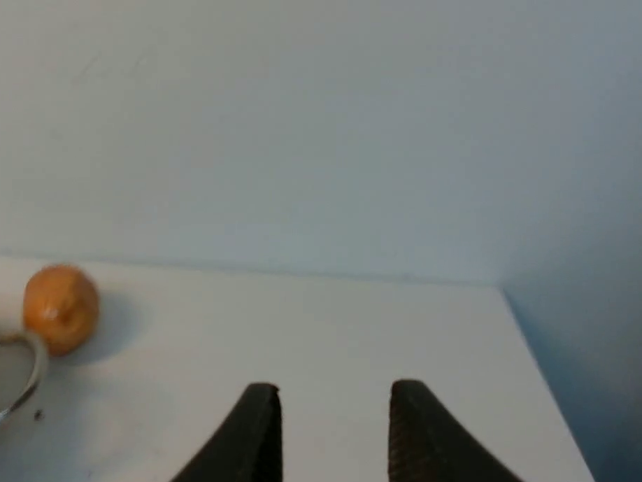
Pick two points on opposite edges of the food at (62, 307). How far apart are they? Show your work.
Actual span ~ 7.4 cm
Endpoints: (32, 275), (89, 337)
Apparent span = sqrt((89 - 32)**2 + (337 - 275)**2) = 84 px
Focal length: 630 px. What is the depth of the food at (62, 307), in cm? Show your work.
Depth = focal length * actual span / apparent span = 630 * 7.4 / 84 = 55.5 cm
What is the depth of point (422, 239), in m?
0.691
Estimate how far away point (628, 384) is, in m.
0.830
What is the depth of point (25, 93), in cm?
58.7
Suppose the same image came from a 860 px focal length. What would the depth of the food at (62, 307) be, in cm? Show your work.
Depth = focal length * actual span / apparent span = 860 * 7.4 / 84 = 75.8 cm
